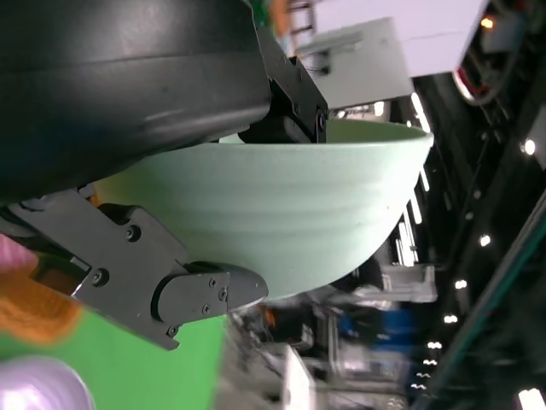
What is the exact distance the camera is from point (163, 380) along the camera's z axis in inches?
20.37

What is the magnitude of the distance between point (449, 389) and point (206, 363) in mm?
5204

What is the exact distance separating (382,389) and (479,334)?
1514 millimetres

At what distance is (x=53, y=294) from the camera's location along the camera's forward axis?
0.890 ft

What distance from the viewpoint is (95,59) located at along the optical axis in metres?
0.070

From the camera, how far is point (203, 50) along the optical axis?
0.090m

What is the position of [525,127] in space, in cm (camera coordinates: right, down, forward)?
(215.8, -68.2, 290.1)

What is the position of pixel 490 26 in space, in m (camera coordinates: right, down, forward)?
(2.000, -1.693, 3.144)

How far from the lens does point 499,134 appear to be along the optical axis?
3465 millimetres

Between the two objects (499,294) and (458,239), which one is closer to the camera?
(499,294)

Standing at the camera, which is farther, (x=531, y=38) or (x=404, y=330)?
(x=404, y=330)

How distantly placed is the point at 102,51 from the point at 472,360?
5374mm

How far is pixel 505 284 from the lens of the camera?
333.2 cm

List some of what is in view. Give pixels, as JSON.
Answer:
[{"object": "bowl", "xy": [281, 205]}]

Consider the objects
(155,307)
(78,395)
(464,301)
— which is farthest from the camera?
(464,301)

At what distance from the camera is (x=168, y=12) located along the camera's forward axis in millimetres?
81

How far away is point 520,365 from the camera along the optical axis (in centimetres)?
339.1

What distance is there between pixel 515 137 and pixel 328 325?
2393mm
